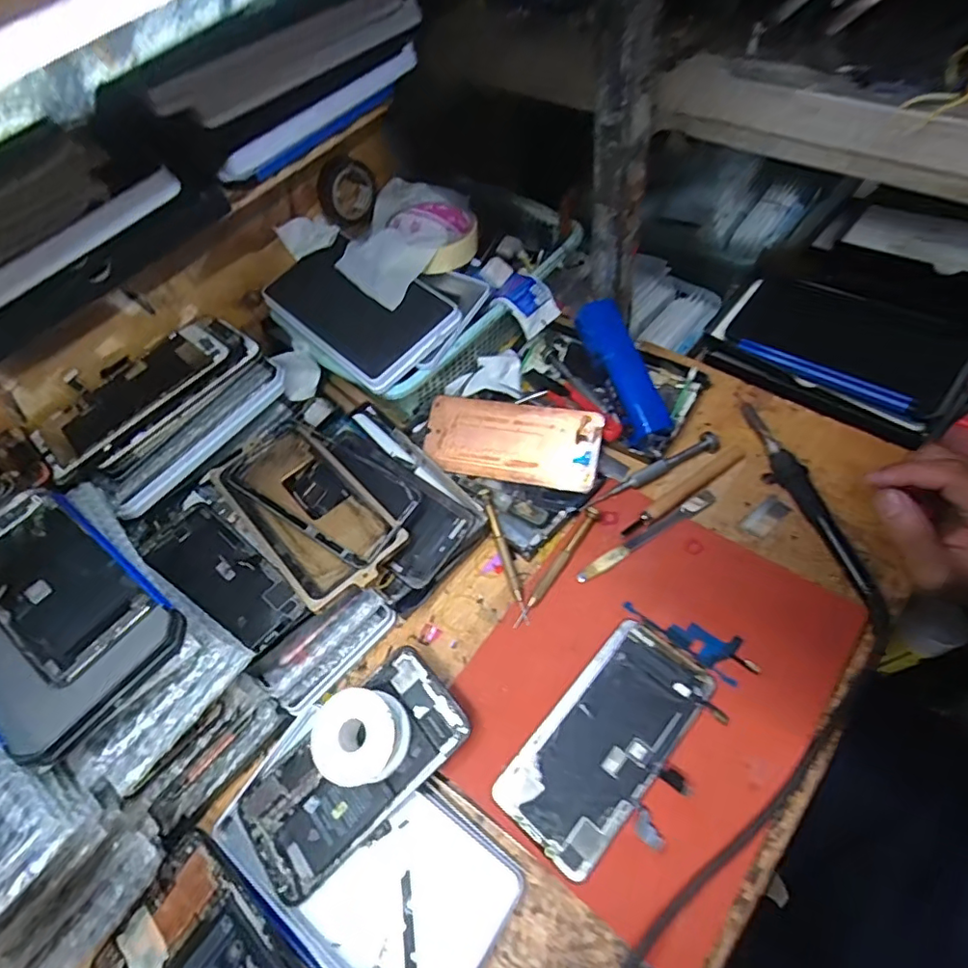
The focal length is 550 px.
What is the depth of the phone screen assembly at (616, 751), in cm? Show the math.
Opposite edges: (679, 650), (532, 841)
Real span across the view ≈ 15.8 cm
Span in pixels = sqrt((679 - 532)^2 + (841 - 650)^2) = 241 px
Depth = focal length * real span / span in pixels = 550 * 15.8 / 241 = 36.1 cm
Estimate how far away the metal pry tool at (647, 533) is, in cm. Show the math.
Opposite edges: (577, 581), (713, 494)
Real span across the view ≈ 12.7 cm
Span in pixels = sqrt((713 - 577)^2 + (581 - 494)^2) = 161 px
Depth = focal length * real span / span in pixels = 550 * 12.7 / 161 = 43.4 cm
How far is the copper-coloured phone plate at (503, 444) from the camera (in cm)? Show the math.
Opposite edges: (426, 427), (600, 453)
Real span across the view ≈ 15.3 cm
Span in pixels = sqrt((600 - 426)^2 + (453 - 427)^2) = 176 px
Depth = focal length * real span / span in pixels = 550 * 15.3 / 176 = 47.8 cm
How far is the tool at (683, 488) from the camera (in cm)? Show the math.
Opposite edges: (624, 537), (739, 449)
Real span across the view ≈ 11.6 cm
Span in pixels = sqrt((739 - 624)^2 + (537 - 449)^2) = 145 px
Depth = focal length * real span / span in pixels = 550 * 11.6 / 145 = 44.0 cm
